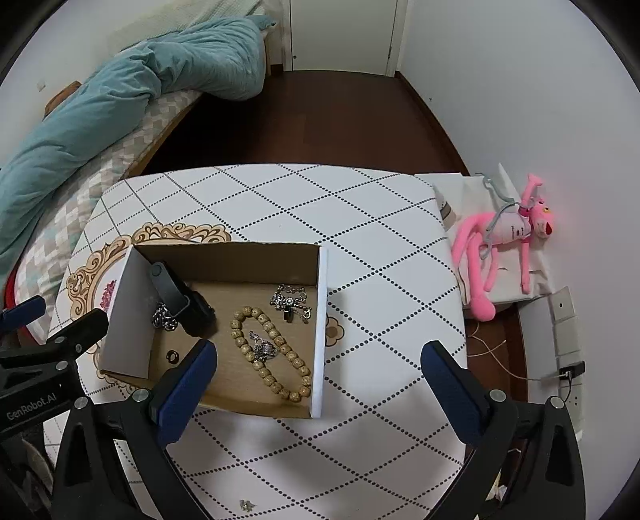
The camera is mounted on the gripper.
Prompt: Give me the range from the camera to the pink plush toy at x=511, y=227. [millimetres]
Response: Maybe 508 millimetres.

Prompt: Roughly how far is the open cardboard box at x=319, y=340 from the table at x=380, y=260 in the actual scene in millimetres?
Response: ~139 millimetres

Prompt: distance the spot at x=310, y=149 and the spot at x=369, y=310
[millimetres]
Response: That's roughly 1008 millimetres.

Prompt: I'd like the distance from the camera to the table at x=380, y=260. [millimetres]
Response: The depth is 259 millimetres.

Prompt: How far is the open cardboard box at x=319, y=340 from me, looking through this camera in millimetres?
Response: Close to 150 millimetres.

